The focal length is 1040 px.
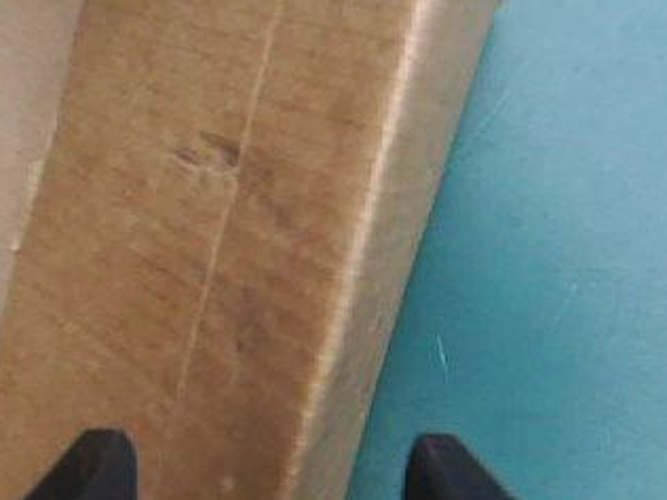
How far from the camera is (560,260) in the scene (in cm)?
25.3

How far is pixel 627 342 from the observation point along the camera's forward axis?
0.252m

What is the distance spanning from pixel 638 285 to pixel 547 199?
29 millimetres

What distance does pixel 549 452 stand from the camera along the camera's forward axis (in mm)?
255

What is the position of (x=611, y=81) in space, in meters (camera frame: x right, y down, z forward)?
(0.065, -0.040, 0.251)

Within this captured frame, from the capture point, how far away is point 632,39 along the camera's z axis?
250 millimetres

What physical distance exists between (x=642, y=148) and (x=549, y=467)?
3.09 inches

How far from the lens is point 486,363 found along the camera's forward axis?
256mm

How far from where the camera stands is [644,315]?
9.88 inches

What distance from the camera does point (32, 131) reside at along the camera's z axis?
26.4 cm

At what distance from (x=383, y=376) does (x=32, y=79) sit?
117 mm

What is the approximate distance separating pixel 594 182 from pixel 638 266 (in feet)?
0.073

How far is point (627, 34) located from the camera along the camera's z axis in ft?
0.822

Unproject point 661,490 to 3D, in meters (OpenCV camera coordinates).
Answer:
(0.076, 0.056, 0.252)

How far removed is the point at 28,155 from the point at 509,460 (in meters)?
0.143

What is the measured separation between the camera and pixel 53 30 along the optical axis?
26.1 cm

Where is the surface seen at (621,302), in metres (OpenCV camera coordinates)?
(0.067, 0.012, 0.252)
